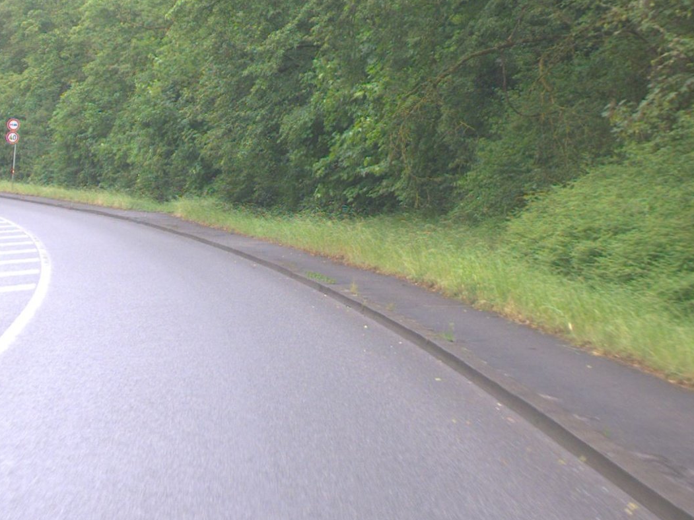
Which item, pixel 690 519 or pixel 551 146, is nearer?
pixel 690 519

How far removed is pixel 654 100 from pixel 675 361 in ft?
67.0

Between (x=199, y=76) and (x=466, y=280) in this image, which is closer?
(x=466, y=280)

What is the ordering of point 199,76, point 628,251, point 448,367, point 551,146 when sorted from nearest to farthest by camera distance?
point 448,367 → point 628,251 → point 551,146 → point 199,76

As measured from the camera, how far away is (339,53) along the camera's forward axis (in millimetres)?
56354

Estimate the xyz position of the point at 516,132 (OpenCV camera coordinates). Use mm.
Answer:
(3370, -2508, 45039)

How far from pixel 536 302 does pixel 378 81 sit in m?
23.4

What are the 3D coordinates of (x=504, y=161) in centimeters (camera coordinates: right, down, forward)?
(296, -186, 4285)

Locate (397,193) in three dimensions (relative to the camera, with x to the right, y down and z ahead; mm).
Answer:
(1254, -1658, 56236)

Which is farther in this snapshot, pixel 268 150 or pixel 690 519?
pixel 268 150

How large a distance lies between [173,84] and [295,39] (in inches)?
732

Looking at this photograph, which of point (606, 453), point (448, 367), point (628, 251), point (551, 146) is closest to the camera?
point (606, 453)

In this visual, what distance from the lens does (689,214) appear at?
2619cm

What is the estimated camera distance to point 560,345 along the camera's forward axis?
19.4 m

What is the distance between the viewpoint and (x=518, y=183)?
42.4 metres

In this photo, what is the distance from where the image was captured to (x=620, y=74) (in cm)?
4371

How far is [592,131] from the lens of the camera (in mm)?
40166

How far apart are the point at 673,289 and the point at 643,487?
1302 centimetres

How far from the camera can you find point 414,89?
45.8 meters

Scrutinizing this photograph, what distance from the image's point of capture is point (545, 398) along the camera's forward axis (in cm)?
1466

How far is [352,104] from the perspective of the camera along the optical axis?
55153 mm

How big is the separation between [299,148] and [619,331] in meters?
44.7

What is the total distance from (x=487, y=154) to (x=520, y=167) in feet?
10.3
